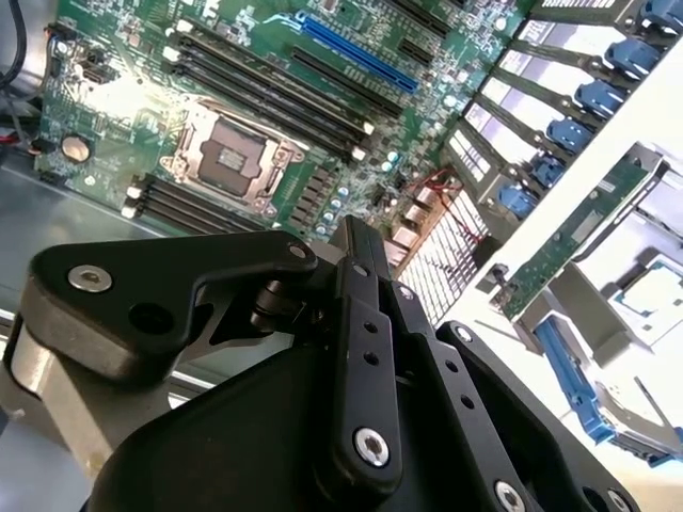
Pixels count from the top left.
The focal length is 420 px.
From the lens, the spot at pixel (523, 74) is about 26.0 cm away.
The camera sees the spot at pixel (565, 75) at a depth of 21.9 cm.
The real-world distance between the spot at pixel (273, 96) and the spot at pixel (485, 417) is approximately 28.8 cm.
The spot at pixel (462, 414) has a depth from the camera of 7.5 cm.
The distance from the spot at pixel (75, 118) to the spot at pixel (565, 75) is 34.0 cm.
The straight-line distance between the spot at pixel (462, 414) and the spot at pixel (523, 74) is 25.0 cm.
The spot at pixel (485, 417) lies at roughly 7.8 cm from the camera.
